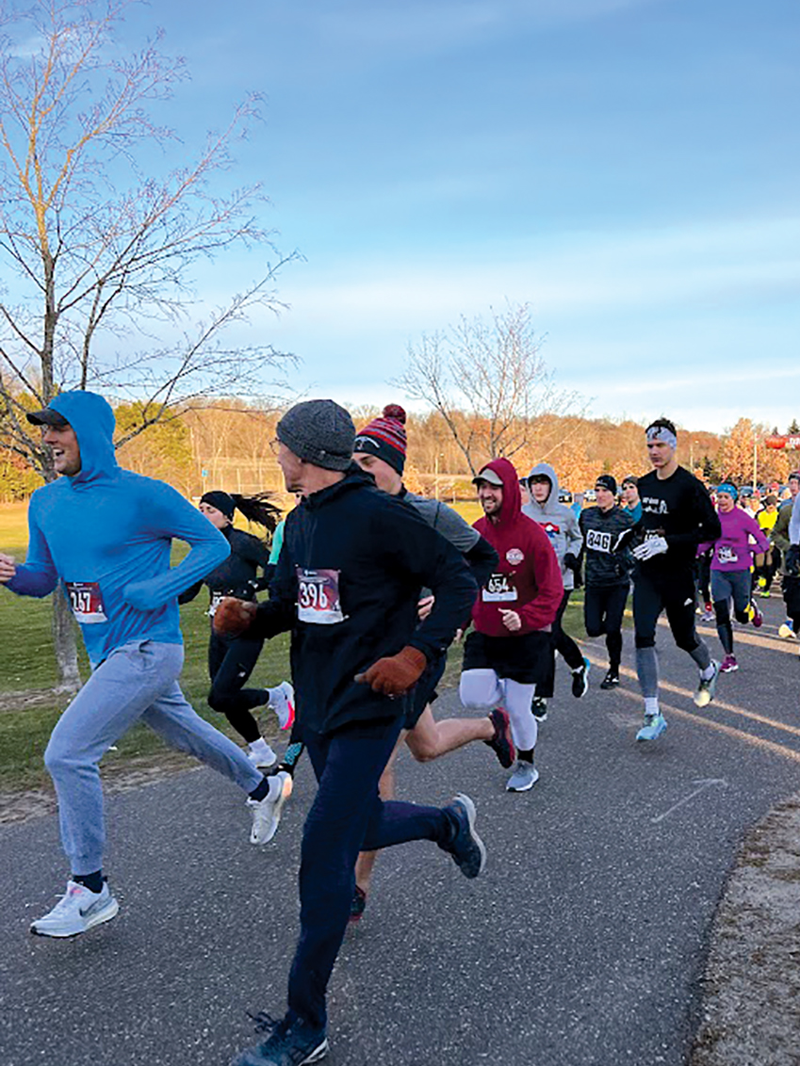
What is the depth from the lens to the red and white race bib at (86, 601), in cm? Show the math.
Edges: (82, 582), (91, 625)
Actual span parallel to the image plane ≈ 17.6 cm
Span in the image = √((91 - 82)² + (625 - 582)²) = 44 px
Focal length ≈ 980 px
Depth = focal length · actual span / span in the image = 980 · 17.6 / 44 = 392.0 cm
